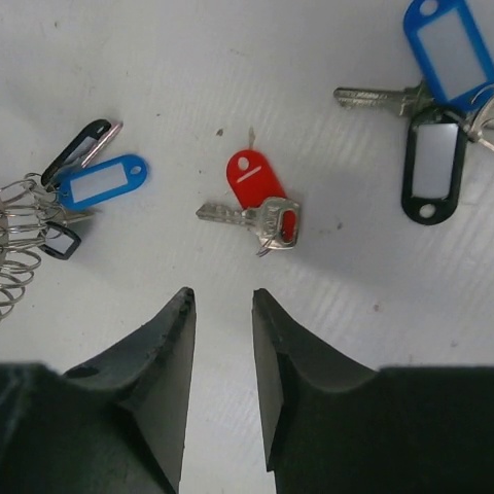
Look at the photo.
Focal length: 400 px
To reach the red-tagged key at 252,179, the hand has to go right.
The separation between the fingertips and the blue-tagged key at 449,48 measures 12.8cm.
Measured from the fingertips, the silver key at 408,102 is 10.9cm away.
